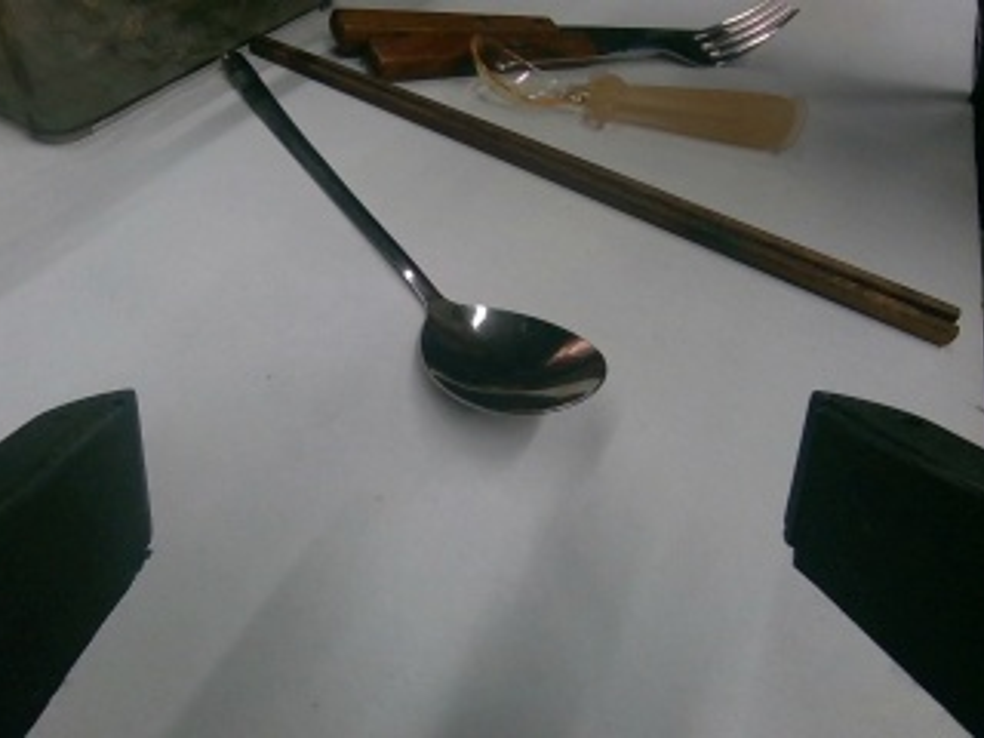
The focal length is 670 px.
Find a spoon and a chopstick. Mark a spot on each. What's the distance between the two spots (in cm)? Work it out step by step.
Spoon: pixel (730, 115), depth ≈ 24.5 cm
Chopstick: pixel (893, 302), depth ≈ 20.1 cm
Difference across the image ≈ 7.9 cm
Depth difference = 24.5 − 20.1 = 4.4 cm
Straight-line distance = √(difference across the image² + depth difference²) = √(7.9² + 4.4²) = 9.0 cm
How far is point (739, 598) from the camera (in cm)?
14.2
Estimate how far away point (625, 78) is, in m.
0.281
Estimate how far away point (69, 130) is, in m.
0.200
